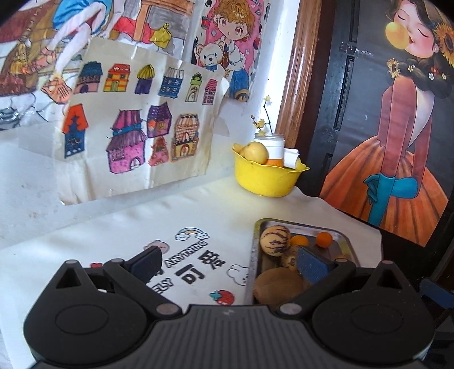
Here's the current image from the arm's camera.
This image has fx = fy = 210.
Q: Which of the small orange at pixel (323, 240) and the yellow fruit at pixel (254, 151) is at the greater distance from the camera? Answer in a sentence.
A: The yellow fruit is further.
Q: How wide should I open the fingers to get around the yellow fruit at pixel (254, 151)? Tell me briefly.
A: 2.4 inches wide.
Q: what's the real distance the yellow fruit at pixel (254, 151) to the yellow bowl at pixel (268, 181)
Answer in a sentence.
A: My estimate is 3.2 inches.
